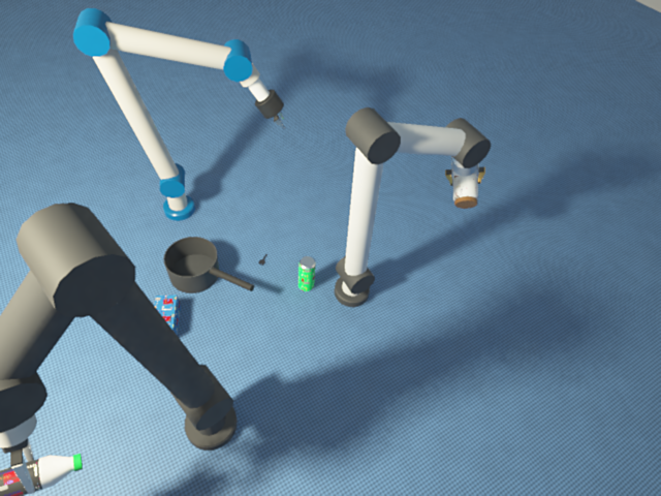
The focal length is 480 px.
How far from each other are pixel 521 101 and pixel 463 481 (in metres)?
1.915

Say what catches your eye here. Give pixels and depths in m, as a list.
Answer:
- pot [194,262]: 1.647 m
- bottle [39,473]: 0.857 m
- jar [465,191]: 1.427 m
- can [307,273]: 1.526 m

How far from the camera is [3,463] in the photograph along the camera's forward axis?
1.212 m

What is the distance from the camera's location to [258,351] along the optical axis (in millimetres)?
1458

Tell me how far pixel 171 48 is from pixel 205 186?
65.8 centimetres

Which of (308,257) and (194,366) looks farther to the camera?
(308,257)

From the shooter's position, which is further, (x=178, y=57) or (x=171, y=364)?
(x=178, y=57)

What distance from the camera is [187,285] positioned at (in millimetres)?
1534

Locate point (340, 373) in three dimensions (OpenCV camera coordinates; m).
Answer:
(0.030, 0.378, 1.433)

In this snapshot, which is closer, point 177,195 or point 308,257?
point 308,257

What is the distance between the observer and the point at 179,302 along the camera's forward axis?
59.68 inches

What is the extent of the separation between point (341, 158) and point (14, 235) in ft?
4.150

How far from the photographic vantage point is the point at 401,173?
2029 millimetres

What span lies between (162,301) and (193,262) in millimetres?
216

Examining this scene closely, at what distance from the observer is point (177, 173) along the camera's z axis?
5.403 ft

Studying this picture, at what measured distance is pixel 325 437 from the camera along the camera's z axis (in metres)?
1.311

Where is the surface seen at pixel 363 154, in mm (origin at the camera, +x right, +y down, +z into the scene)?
(74, -213, 1083)

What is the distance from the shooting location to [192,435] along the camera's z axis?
125.5 cm
